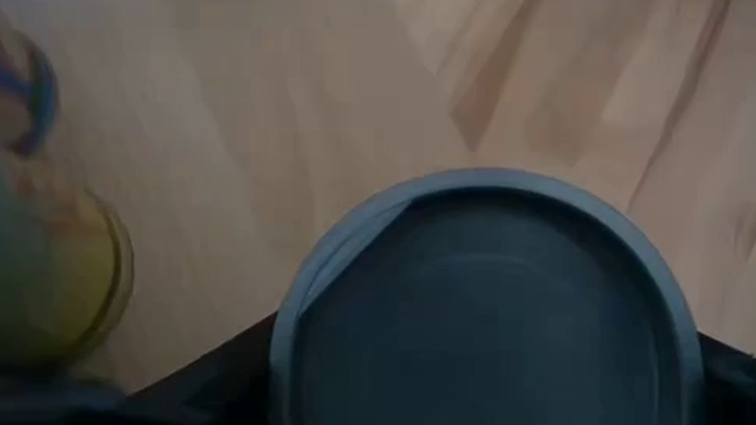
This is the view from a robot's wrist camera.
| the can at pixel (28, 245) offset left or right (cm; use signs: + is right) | -10.3 |
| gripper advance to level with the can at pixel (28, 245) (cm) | 1.2 |
